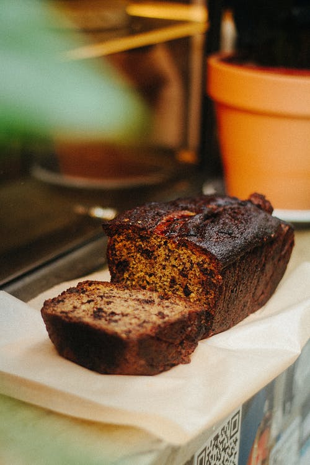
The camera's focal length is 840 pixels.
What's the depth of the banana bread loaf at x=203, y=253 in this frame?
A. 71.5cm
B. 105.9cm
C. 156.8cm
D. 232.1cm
A.
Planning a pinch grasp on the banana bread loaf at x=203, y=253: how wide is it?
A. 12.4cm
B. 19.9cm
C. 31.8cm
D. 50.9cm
A.
